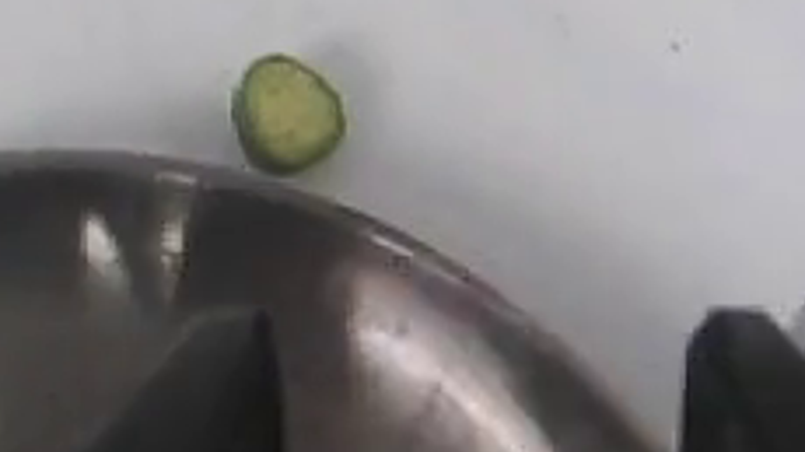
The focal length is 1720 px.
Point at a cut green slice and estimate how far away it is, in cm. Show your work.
Location: (292, 110)
Edge pixels: (290, 54), (290, 173)
Span in the image = 173 − 54 = 119 px
Actual span ≈ 2.2 cm
Depth = focal length × actual span ÷ span in the image = 1720 × 2.2 ÷ 119 = 31.8 cm
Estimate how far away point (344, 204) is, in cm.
31.7
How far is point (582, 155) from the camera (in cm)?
34.5
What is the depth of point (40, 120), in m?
0.31
